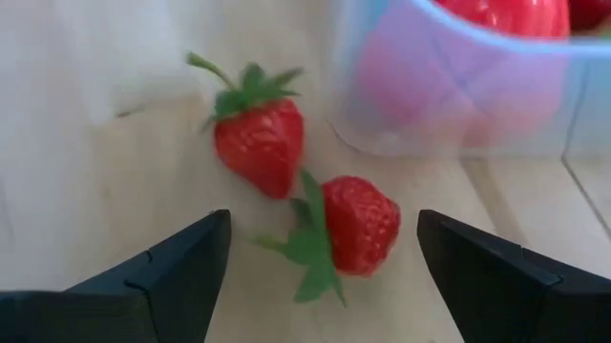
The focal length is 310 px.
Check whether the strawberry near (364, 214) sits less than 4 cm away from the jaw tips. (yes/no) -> Yes.
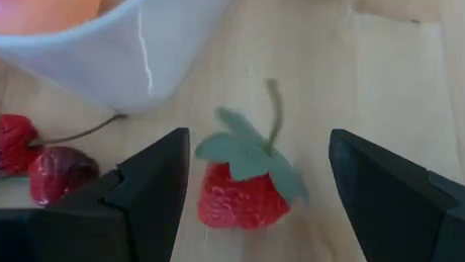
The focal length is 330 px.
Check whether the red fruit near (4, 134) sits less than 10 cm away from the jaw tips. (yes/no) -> Yes.
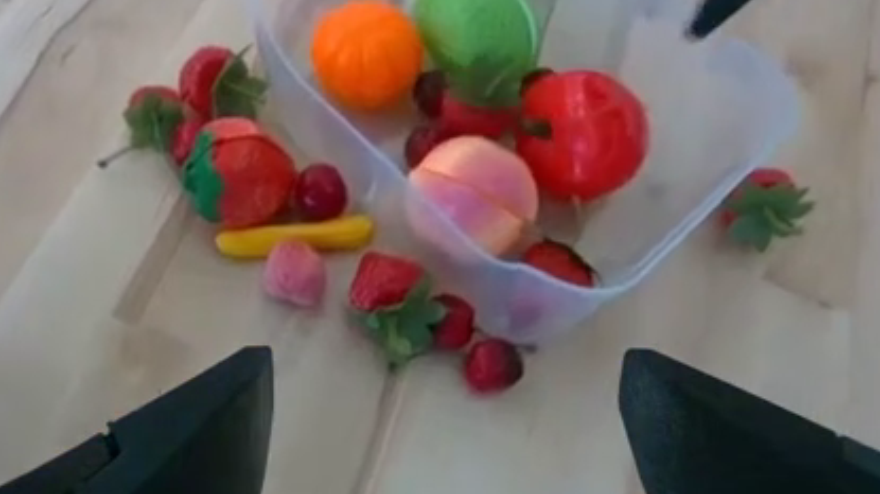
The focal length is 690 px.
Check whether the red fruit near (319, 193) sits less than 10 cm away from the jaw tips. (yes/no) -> No.
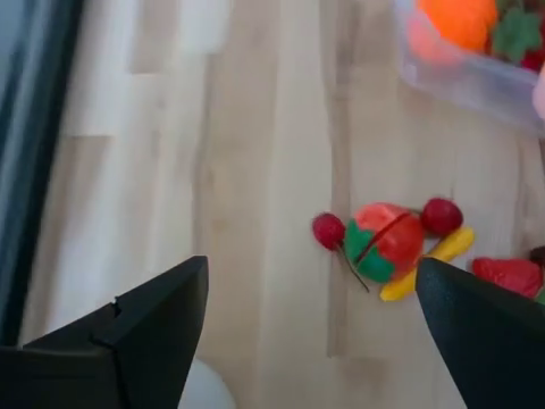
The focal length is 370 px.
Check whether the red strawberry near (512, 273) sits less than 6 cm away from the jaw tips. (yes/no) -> No.
